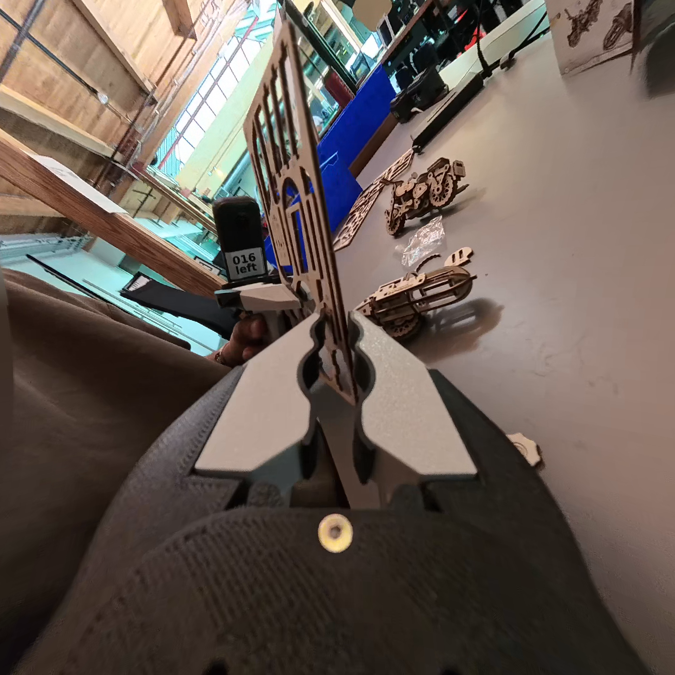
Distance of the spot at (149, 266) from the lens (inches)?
71.3 in

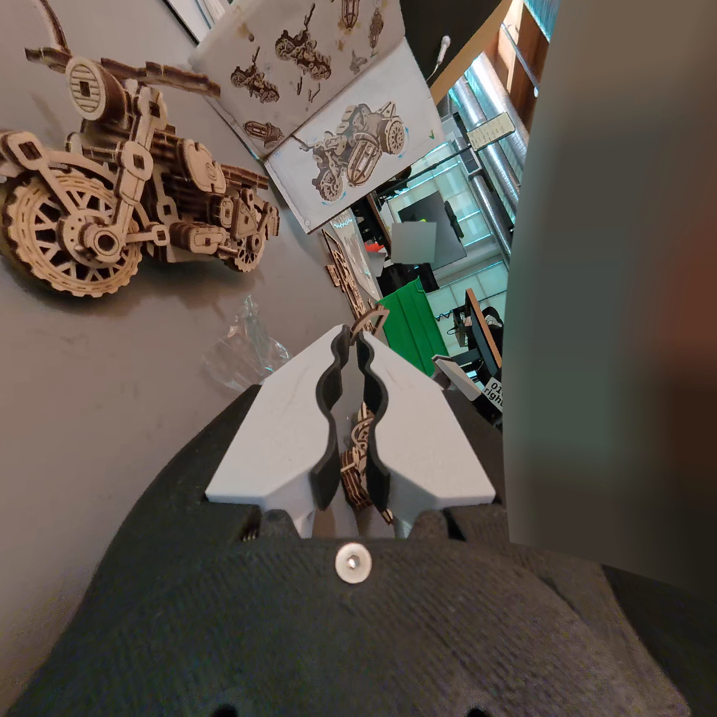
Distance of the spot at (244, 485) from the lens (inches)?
2.6 in

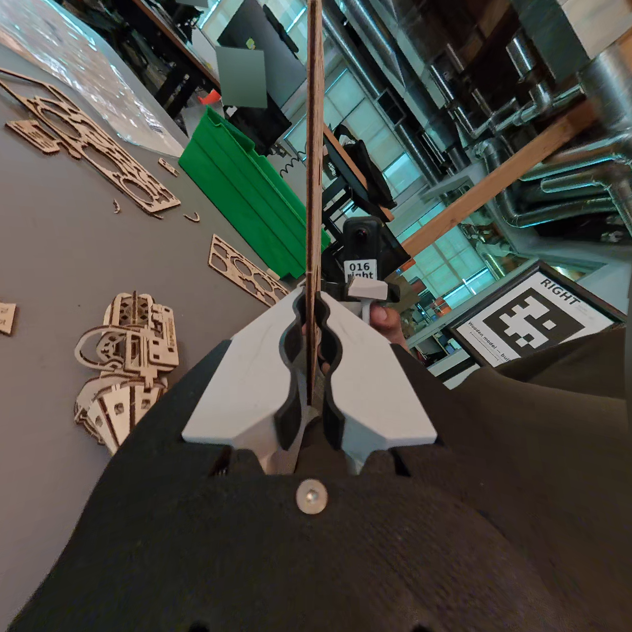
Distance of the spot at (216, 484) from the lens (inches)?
2.0 in

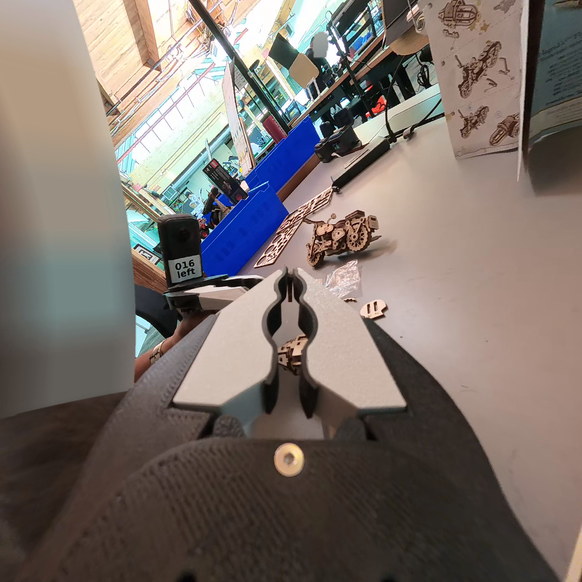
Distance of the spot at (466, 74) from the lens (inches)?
9.9 in

